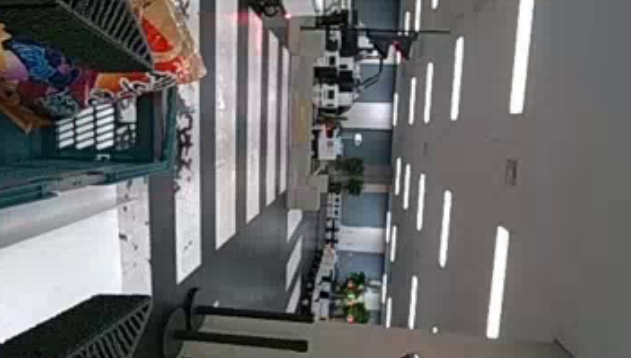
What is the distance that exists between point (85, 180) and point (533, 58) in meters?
4.092

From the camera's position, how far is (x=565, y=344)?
111.50 inches

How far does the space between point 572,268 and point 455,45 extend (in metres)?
4.463

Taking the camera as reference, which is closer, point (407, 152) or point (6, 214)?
point (6, 214)

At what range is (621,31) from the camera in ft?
8.076

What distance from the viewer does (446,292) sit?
19.974 feet

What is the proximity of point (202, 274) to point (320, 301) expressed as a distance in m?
6.956

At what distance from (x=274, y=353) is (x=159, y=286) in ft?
3.005

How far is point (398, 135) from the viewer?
12.610m

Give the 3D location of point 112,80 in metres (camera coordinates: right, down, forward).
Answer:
(-0.192, -0.094, 0.360)

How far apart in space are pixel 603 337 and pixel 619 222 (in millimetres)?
723

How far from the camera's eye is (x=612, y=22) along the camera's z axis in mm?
2542

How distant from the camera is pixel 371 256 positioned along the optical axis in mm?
13604

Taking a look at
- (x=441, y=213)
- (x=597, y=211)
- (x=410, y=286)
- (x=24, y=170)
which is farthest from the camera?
(x=410, y=286)

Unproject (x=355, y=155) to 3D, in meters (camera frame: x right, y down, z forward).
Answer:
(1.345, -0.799, 13.477)

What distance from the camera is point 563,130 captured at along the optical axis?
3020mm

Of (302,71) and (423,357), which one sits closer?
(423,357)

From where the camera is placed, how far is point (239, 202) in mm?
3889

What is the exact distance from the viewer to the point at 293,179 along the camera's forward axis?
22.419ft

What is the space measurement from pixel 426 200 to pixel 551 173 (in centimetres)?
487.8

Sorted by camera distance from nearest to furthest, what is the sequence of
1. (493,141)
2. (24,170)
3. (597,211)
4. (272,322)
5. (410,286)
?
(24,170) < (597,211) < (272,322) < (493,141) < (410,286)

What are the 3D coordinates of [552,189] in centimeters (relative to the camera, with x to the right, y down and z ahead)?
(186.1, 8.6, 312.3)

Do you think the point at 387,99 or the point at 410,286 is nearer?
the point at 410,286
